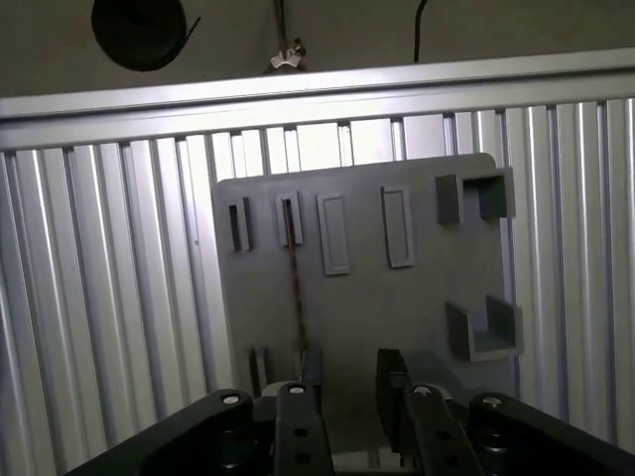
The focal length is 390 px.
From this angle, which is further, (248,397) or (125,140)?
(125,140)

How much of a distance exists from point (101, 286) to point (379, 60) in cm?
97.8

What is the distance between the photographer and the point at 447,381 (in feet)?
0.98

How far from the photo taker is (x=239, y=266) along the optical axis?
0.924 feet

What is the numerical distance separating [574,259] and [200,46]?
3.415 feet

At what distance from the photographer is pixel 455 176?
0.25m

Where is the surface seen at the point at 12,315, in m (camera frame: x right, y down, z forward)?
(-0.224, 0.054, 0.284)

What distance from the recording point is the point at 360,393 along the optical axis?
296 mm

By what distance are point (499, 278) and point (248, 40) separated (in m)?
0.99

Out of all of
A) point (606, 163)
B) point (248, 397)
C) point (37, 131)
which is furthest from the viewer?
point (606, 163)

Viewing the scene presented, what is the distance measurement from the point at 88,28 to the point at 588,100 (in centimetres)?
118.0

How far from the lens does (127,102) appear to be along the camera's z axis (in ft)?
0.90

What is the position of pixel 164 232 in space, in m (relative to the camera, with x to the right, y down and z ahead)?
(-0.112, -0.007, 0.286)

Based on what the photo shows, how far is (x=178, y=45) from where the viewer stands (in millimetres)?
1025

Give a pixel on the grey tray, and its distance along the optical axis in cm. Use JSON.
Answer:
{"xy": [398, 308], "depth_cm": 29.1}

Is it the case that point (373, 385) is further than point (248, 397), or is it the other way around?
point (373, 385)

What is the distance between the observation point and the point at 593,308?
0.31 m

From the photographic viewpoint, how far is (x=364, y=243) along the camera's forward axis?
28.5 cm
